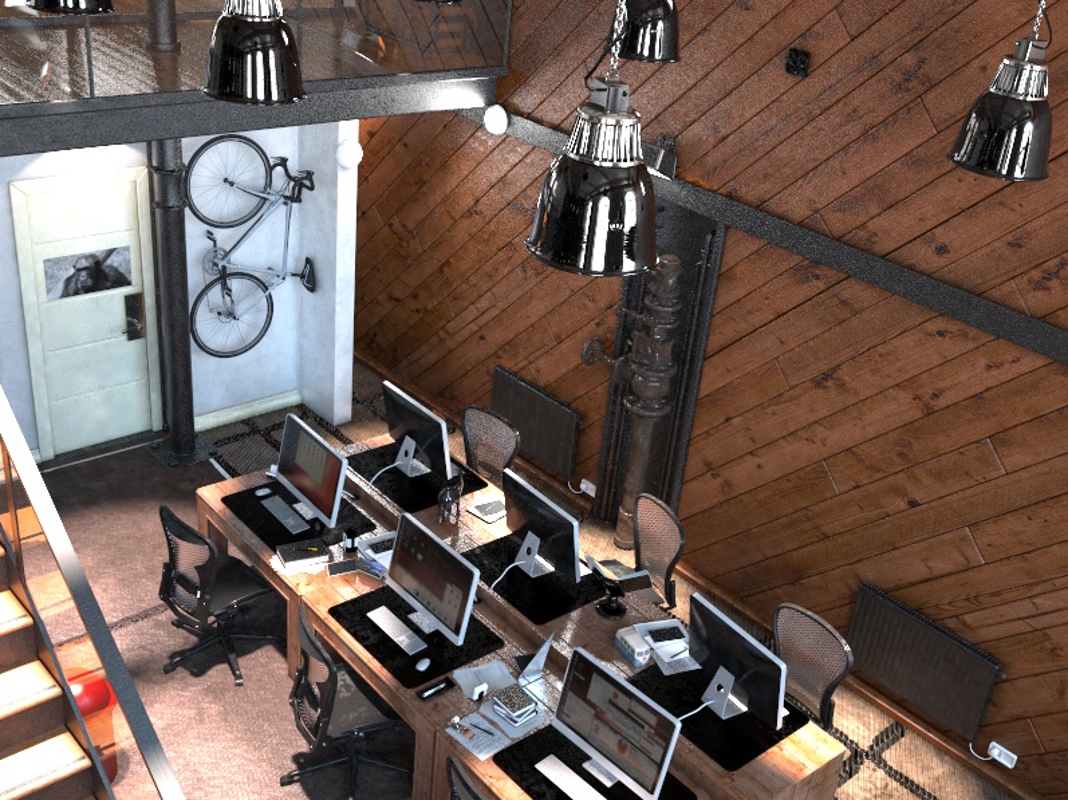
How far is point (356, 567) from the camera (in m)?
7.224
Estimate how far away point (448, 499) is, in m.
7.832
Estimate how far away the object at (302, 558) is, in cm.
731.0
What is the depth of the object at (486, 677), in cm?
656.6
